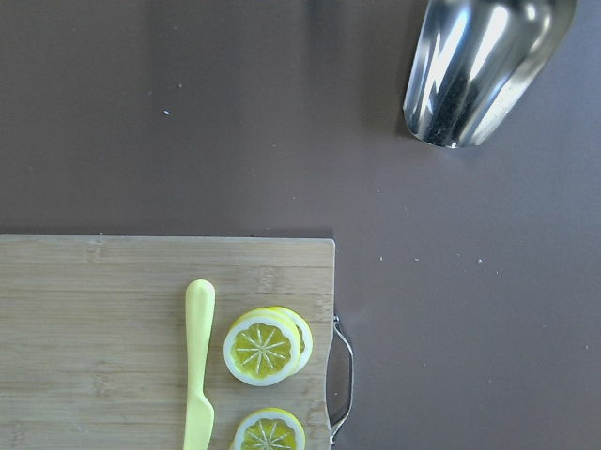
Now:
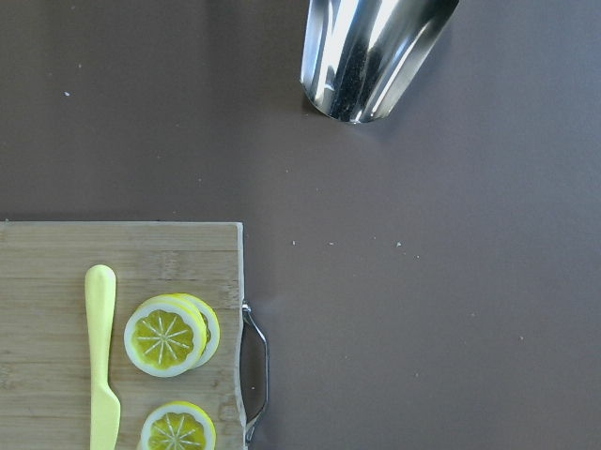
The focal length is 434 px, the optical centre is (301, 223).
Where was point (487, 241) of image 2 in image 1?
[561, 259]
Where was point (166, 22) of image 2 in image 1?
[267, 43]
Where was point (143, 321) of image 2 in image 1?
[242, 333]
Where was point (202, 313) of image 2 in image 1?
[297, 325]
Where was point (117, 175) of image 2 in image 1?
[213, 192]
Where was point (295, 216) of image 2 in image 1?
[383, 233]
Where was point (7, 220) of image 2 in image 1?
[103, 235]
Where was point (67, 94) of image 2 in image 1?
[166, 112]
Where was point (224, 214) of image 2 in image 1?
[315, 230]
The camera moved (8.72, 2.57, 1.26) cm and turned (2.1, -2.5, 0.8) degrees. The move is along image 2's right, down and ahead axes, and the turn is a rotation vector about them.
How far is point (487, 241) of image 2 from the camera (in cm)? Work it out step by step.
In image 1: (561, 259)
Lens distortion: small
With the camera's turn undone = (561, 259) rotated by (-2.1, 2.5, -0.8) degrees = (589, 272)
Parallax in x = 589 - 487 = 102 px
Pixels from centre = 589 - 301 = 288 px
Depth = (focal length · move right - pixels from centre · move ahead) / parallax = (434 · 8.72 - 288 · 1.26) / 102 = (3784.48 - 362.88) / 102 = 3421.6 / 102 = 33.5 cm
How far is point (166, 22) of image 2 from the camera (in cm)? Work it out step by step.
In image 1: (267, 43)
Lens distortion: small
With the camera's turn undone = (267, 43) rotated by (-2.1, 2.5, -0.8) degrees = (284, 62)
Parallax in x = 284 - 166 = 118 px
Pixels from centre = 284 - 301 = -17 px
Depth = (focal length · move right - pixels from centre · move ahead) / parallax = (434 · 8.72 - (-17) · 1.26) / 118 = (3784.48 - (-21.42)) / 118 = 3805.9 / 118 = 32.3 cm
